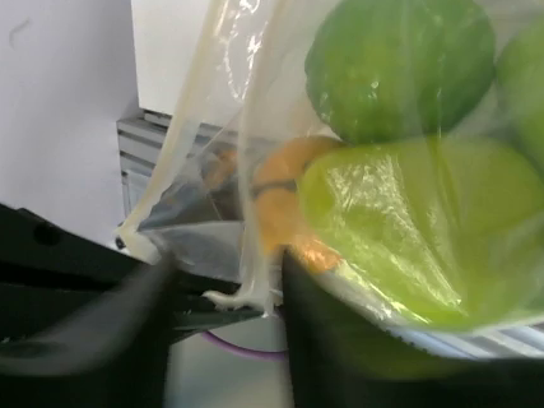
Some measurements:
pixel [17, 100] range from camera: 56.7 cm
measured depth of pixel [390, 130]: 20.0 cm
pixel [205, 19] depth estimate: 47.6 cm
